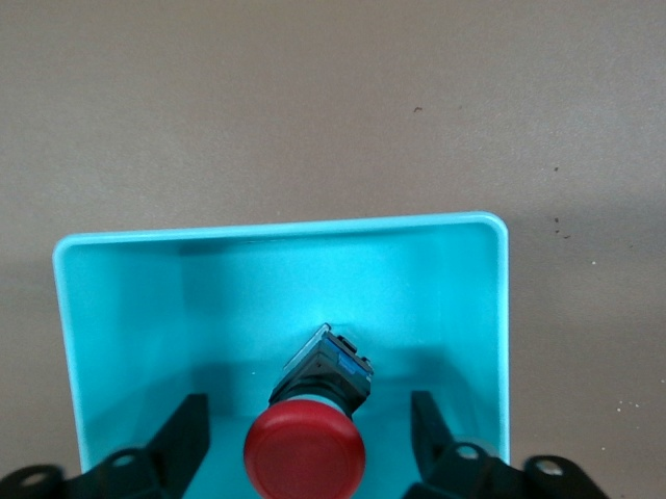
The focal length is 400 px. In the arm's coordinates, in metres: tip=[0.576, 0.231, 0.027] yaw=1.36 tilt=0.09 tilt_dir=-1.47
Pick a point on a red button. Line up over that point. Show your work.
Red button: at (306, 452)
Going straight down, the gripper lands at: (310, 406)
Offset right in the picture ≈ 0.005 m
Offset up in the picture ≈ 0.008 m (measured in the arm's xy plane; from this camera angle, the point appears below the landing spot)
Picture right, in the arm's axes = (cos(yaw), sin(yaw)) = (cos(1.36), sin(1.36)) = (0.209, 0.978)
Picture up, in the arm's axes = (-sin(yaw), cos(yaw)) = (-0.978, 0.209)
Move = offset right × picture right + offset up × picture up = 0.005 × (0.209, 0.978) + 0.008 × (-0.978, 0.209) = (-0.007, 0.007) m
Goal = tip + move = (0.576, 0.231) + (-0.007, 0.007) = (0.569, 0.238) m
Distance to move = √((-0.007)² + 0.007²) = 0.010 m
Lined up already (within 0.02 m)? 0.010 < 0.02, so yes
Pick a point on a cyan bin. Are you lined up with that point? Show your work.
Cyan bin: at (125, 312)
Going straight down, the gripper lands at: (310, 406)
Offset right in the picture ≈ -0.068 m
Offset up in the picture ≈ 0.043 m
Picture right, in the arm's axes = (cos(yaw), sin(yaw)) = (cos(1.36), sin(1.36)) = (0.209, 0.978)
Picture up, in the arm's axes = (-sin(yaw), cos(yaw)) = (-0.978, 0.209)
Move = offset right × picture right + offset up × picture up = -0.068 × (0.209, 0.978) + 0.043 × (-0.978, 0.209) = (-0.056, -0.058) m
Goal = tip + move = (0.576, 0.231) + (-0.056, -0.058) = (0.520, 0.173) m
Distance to move = √((-0.056)² + (-0.058)²) = 0.081 m
Lined up (within 0.02 m)? 0.081 ≥ 0.02, so no
